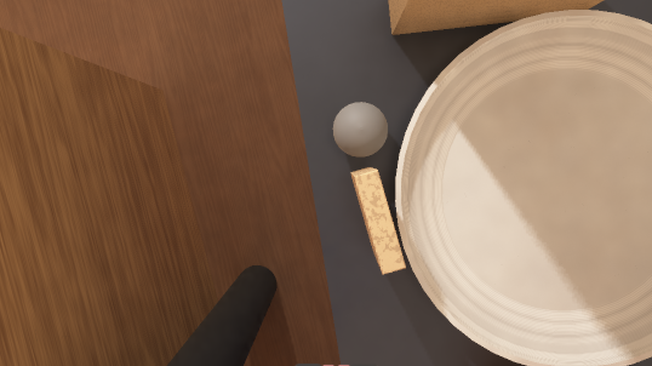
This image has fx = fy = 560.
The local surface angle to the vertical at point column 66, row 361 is 0°.
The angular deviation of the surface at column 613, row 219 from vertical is 90°.
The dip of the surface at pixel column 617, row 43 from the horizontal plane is 31°.
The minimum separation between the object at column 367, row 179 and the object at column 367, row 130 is 0.009m.
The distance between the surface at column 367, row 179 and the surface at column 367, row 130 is 0.060m.
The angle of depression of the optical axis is 87°.
